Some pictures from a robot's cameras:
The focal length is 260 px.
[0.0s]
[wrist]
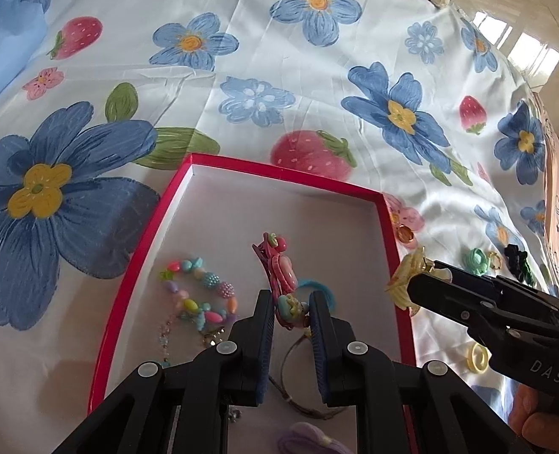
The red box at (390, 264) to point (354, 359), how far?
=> ~17.2 centimetres
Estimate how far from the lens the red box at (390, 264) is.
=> ~22.5 centimetres
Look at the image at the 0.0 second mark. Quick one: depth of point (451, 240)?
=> ~30.6 centimetres
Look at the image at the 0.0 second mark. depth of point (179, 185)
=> ~23.8 centimetres
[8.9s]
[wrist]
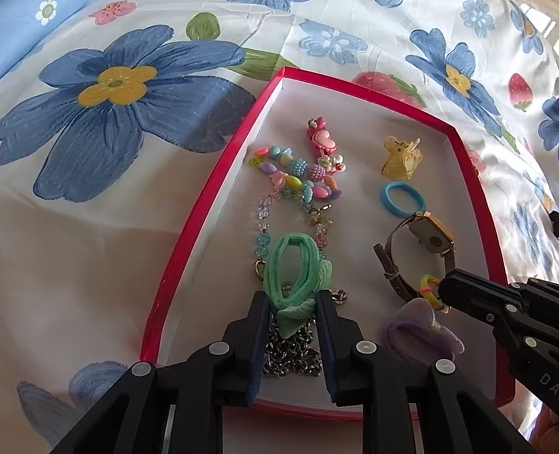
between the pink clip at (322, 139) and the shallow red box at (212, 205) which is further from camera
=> The pink clip
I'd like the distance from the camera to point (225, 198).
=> ~16.8 centimetres
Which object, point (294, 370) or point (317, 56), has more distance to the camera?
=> Point (317, 56)
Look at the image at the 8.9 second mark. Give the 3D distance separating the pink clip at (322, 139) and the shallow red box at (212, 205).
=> ~11.0 centimetres
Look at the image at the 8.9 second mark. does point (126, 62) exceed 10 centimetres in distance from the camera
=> Yep
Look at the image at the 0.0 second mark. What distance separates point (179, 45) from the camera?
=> ~32.8 centimetres
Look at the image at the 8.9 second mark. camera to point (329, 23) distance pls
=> ~34.2 centimetres
